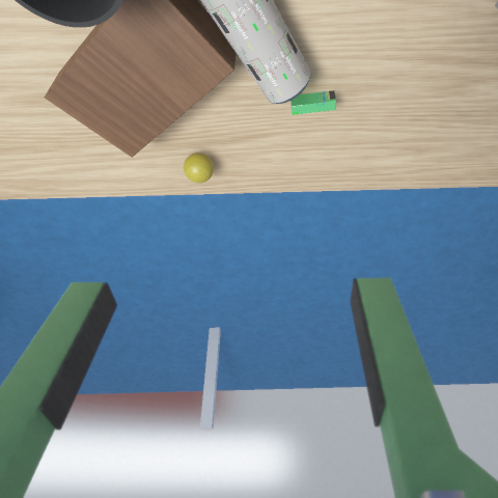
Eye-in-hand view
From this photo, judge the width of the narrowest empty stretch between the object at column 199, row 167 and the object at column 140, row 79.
approximately 57 mm
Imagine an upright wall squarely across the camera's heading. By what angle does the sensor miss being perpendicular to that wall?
approximately 55 degrees
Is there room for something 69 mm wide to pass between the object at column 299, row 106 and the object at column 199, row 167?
yes
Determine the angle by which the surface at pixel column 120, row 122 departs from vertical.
approximately 90 degrees
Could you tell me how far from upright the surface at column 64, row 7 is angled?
approximately 2 degrees
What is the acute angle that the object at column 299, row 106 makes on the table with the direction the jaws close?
approximately 6 degrees
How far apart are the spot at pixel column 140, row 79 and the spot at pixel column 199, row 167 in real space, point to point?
approximately 134 mm
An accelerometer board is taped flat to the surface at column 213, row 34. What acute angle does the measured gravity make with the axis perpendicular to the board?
approximately 90 degrees
